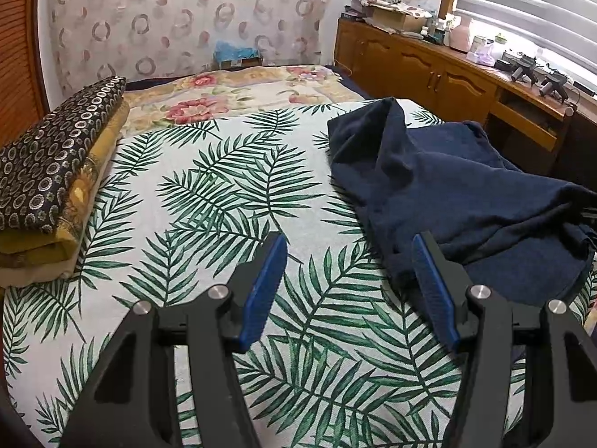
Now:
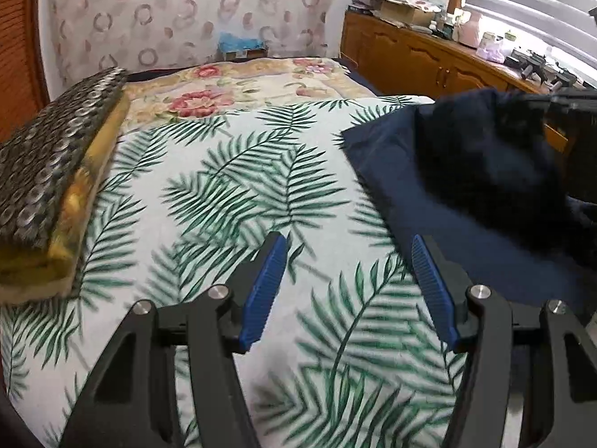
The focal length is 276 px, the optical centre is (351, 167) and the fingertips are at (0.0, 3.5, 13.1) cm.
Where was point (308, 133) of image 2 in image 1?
[290, 135]
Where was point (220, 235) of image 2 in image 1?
[206, 223]
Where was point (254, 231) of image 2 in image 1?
[237, 219]
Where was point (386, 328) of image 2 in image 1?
[350, 306]
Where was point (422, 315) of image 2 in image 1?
[385, 296]
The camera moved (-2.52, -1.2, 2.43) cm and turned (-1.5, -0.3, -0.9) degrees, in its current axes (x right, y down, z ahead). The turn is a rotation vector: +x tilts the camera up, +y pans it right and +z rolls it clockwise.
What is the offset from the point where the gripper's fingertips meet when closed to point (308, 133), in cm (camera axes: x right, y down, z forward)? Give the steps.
Match in image 1: (290, 135)
Lens distortion: small
Without the rotation = (290, 135) rotated by (1.5, 0.3, 0.9) degrees = (292, 127)
Parallax in x = 292 - 308 = -16 px
Pixels from centre = 292 - 351 = -59 px
Depth = (focal length * move right - pixels from centre * move ahead) / parallax = (276 * (-2.52) - (-59) * 2.43) / (-16) = (-695.52 - (-143.37)) / (-16) = -552.15 / (-16) = 34.5 cm
Right of the camera = (x - centre x) * depth / focal length = (308 - 351) * 34.5 / 276 = -5.4 cm
Down from the camera = (y - centre y) * depth / focal length = (133 - 167) * 34.5 / 276 = -4.2 cm
Offset = (right, down, depth) - fingertips = (-5.4, -4.2, 34.5) - (0.0, 3.5, 13.1) = (-5.4, -7.7, 21.4) cm
Between the fingers? no
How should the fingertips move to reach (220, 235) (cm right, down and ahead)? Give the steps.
Match in image 1: (206, 223)
Lens distortion: large, but it mostly cancels out here
Without the rotation = (206, 223) rotated by (1.5, 0.3, 0.9) degrees = (208, 213)
Parallax in y = 213 - 235 = -22 px
Pixels from centre = 213 - 167 = 46 px
Depth = (focal length * move down - pixels from centre * move ahead) / parallax = (276 * (-1.2) - 46 * 2.43) / (-22) = (-331.2 - 111.78) / (-22) = -442.98 / (-22) = 20.1 cm
Right of the camera ≈ -10.6 cm
Down from the camera ≈ 5.5 cm
Offset = (right, down, depth) - fingertips = (-10.6, 5.5, 20.1) - (0.0, 3.5, 13.1) = (-10.6, 2.0, 7.0) cm
Between the fingers? no
